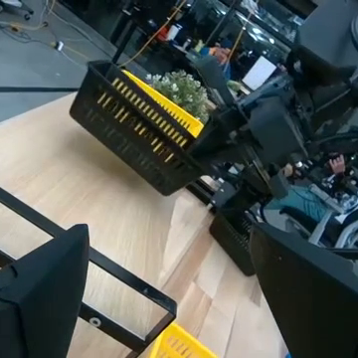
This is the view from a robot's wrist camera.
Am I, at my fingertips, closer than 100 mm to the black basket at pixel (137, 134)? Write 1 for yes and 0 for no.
0
